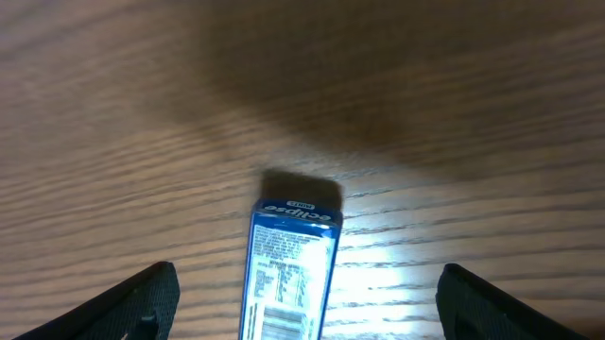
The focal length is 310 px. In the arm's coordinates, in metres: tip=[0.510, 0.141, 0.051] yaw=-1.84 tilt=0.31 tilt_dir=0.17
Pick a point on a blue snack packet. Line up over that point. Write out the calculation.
Blue snack packet: pixel (295, 227)
Going straight down, the gripper lands at: (313, 237)
Gap right in the image ~ -0.008 m
Gap up in the image ~ 0.004 m
Image right, in the arm's axes = (cos(yaw), sin(yaw)) = (cos(-1.84), sin(-1.84)) = (-0.266, -0.964)
Image up, in the arm's axes = (-sin(yaw), cos(yaw)) = (0.964, -0.266)
Move = gap right * image right + gap up * image up = -0.008 * (-0.266, -0.964) + 0.004 * (0.964, -0.266) = (0.006, 0.007) m
Target = tip + move = (0.510, 0.141) + (0.006, 0.007) = (0.516, 0.148) m
Distance to move = sqrt(0.006**2 + 0.007**2) = 0.009 m
Lined up already (within 0.02 m)? 0.009 < 0.02, so yes
